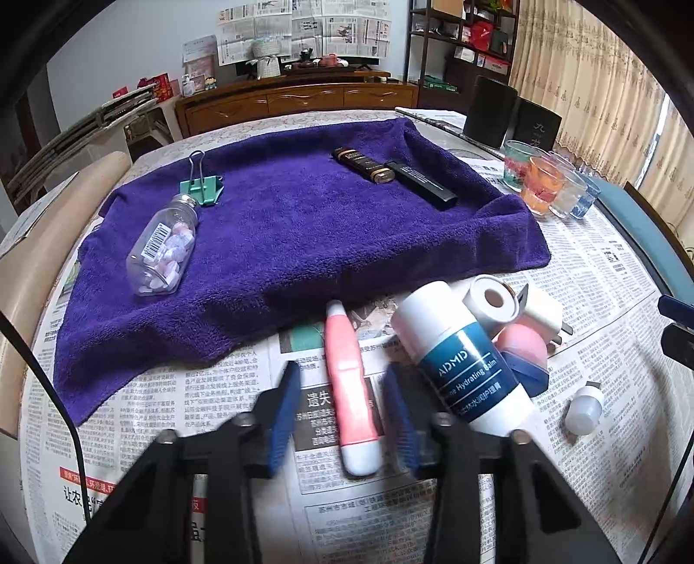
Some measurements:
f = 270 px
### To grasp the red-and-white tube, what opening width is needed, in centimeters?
1.4 cm

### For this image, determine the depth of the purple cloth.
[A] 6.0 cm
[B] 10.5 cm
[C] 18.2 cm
C

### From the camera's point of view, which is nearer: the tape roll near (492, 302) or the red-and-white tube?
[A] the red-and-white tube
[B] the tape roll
A

